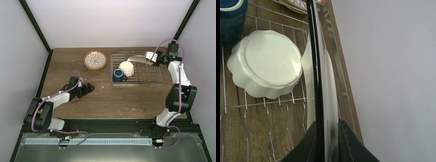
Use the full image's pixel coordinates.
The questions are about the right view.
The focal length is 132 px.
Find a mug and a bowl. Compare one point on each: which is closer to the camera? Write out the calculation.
Mug: pixel (230, 17), depth ~ 17.9 cm
Bowl: pixel (267, 62), depth ~ 23.3 cm
Comparison: 17.9 < 23.3
Closer to the camera: mug
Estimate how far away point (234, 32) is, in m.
0.21
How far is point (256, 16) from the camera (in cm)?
31.8
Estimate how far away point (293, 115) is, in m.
0.32
